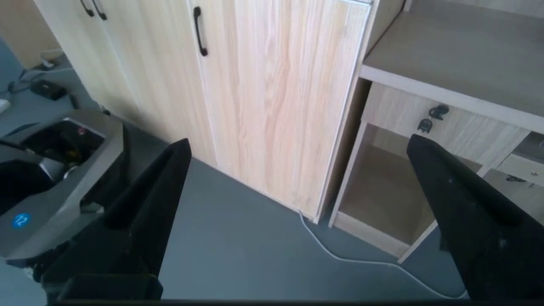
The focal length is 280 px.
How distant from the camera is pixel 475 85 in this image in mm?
500

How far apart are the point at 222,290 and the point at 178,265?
0.587 ft

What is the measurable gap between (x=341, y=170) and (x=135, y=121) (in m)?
0.90

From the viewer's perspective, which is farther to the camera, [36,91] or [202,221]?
[36,91]

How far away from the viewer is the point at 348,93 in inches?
23.24

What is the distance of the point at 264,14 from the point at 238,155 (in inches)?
19.12

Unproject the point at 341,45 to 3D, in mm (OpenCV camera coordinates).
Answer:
(133, -221, 530)

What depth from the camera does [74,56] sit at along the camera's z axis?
3.619ft

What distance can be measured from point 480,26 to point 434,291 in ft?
2.55

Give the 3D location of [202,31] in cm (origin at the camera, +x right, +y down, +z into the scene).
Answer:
(-17.1, -31.7, 67.9)

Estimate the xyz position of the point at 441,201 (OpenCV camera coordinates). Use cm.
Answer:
(6.5, 1.6, 10.6)

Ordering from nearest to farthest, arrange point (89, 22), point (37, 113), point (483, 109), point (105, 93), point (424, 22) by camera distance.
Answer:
point (483, 109), point (424, 22), point (89, 22), point (105, 93), point (37, 113)

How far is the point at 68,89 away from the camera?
4.976 feet

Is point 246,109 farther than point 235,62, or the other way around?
point 246,109

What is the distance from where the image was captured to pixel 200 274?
0.93 metres

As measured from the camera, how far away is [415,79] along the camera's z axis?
506 millimetres

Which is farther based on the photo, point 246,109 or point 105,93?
point 105,93

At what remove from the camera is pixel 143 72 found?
925 mm

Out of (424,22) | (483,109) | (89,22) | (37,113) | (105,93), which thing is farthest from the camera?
(37,113)

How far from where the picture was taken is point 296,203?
0.96 meters

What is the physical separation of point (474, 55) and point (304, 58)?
349 millimetres

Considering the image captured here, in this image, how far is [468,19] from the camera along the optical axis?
0.67 m

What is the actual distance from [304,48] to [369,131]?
10.65 inches
